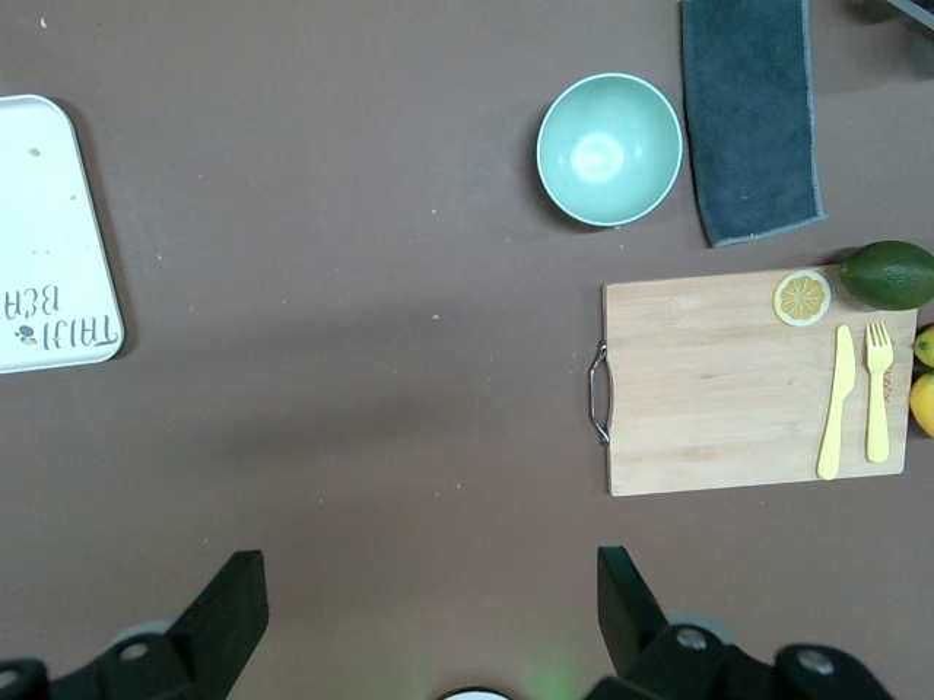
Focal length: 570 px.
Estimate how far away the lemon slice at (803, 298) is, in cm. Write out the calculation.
True span ≈ 6.0 cm
Edges: (774, 298), (831, 298)
Apparent span = 831 - 774 = 57 px
Distance = focal length × true span / apparent span = 570 × 6.0 / 57 = 60.0 cm
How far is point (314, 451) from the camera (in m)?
0.626
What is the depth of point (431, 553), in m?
0.654
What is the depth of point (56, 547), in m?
0.647
